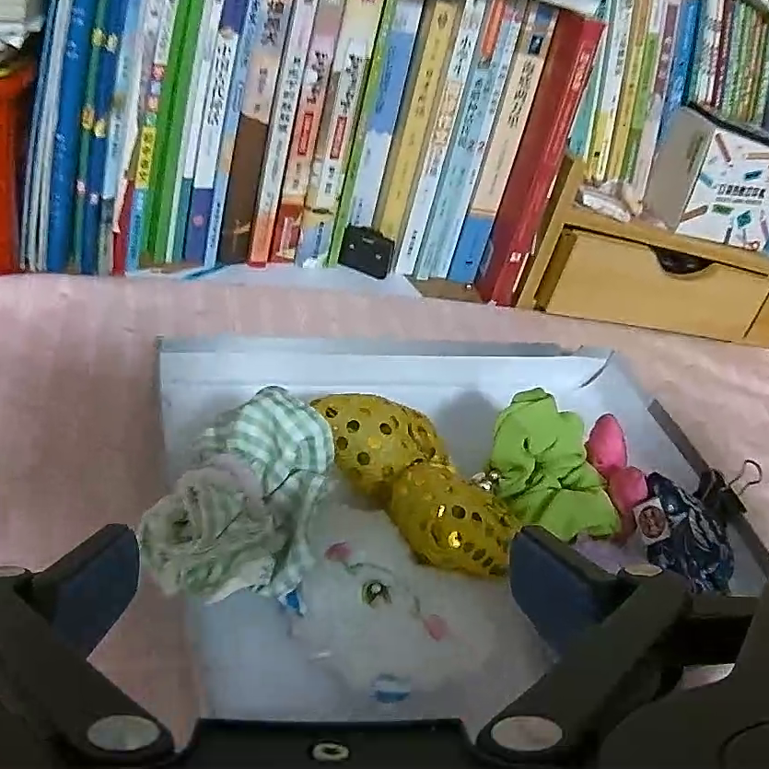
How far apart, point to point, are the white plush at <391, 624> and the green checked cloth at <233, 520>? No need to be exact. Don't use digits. sixty-eight millimetres
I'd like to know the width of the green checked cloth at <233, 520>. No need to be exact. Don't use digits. forty-nine millimetres
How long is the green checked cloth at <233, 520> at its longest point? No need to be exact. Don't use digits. eighty-one millimetres
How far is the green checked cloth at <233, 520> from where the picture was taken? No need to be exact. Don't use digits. two hundred twenty-four millimetres
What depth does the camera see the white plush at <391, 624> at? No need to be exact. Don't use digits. two hundred thirty-three millimetres
